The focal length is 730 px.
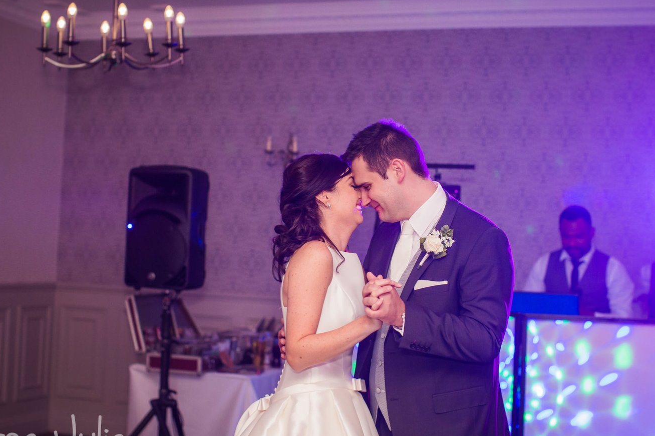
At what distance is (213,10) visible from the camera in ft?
20.4

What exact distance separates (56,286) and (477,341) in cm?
537

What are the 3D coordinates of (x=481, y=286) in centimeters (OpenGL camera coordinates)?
(48, -21, -226)

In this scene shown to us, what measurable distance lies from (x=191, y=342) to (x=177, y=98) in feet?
8.16

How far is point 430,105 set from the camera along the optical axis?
5.82 metres

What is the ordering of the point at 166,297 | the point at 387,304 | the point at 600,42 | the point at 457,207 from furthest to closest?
the point at 600,42 → the point at 166,297 → the point at 457,207 → the point at 387,304

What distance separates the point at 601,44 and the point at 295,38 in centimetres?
248

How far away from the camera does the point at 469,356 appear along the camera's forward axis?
7.07 feet

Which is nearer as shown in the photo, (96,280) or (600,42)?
(600,42)

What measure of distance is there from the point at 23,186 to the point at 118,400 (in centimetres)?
202

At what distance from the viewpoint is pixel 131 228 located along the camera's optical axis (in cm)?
481

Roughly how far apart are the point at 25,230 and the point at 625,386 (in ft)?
16.6

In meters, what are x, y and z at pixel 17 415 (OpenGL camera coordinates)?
(-2.61, -1.67, -6.24)

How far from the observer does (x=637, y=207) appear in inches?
211

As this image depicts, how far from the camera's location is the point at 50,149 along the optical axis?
6.64 meters

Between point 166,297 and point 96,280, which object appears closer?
point 166,297

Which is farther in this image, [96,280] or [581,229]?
[96,280]

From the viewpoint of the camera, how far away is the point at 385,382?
2.35 meters

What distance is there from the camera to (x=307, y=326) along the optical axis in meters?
2.21

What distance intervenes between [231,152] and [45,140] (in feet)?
5.67

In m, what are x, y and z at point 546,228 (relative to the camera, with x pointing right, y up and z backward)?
(1.68, -0.08, -5.53)

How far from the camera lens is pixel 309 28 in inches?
240

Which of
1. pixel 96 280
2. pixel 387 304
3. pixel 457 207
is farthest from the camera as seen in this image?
pixel 96 280
